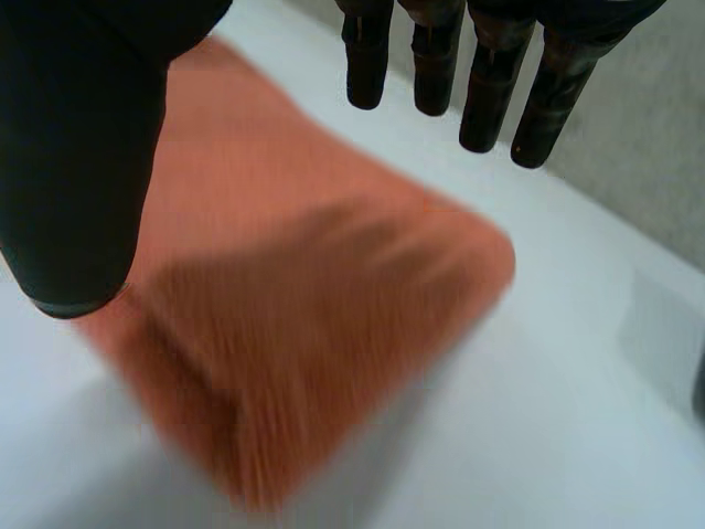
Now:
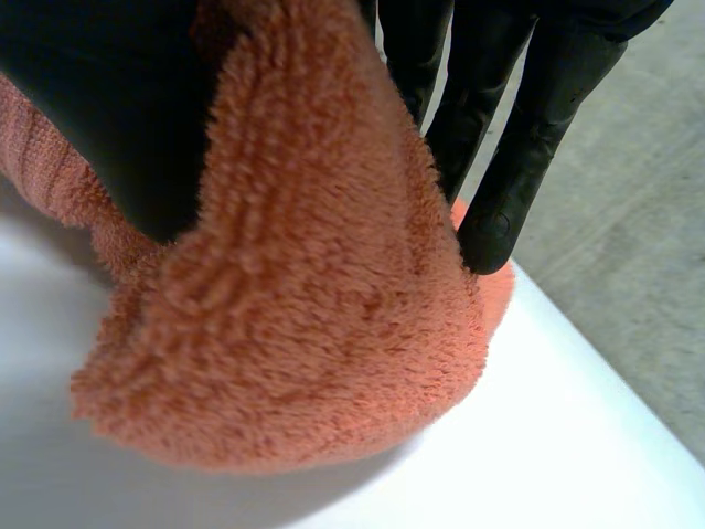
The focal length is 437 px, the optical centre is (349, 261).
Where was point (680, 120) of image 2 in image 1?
out of view
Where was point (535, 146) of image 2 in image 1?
moved
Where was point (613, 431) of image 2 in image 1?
[471, 164]
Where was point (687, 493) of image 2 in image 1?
[532, 191]
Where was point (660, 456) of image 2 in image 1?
[517, 177]
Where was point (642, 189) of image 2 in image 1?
out of view
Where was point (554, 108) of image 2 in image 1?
moved
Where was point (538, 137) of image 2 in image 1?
moved
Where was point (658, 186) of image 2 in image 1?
out of view
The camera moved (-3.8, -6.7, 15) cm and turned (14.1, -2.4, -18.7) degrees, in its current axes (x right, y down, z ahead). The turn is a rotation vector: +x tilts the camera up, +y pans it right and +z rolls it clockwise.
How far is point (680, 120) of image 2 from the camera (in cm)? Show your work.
Same point in image 1: out of view, so can't triangulate
Depth ~ 49.5 cm
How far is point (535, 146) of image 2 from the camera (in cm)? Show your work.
Same point in image 1: it moved, so can't triangulate
Depth ~ 11.6 cm
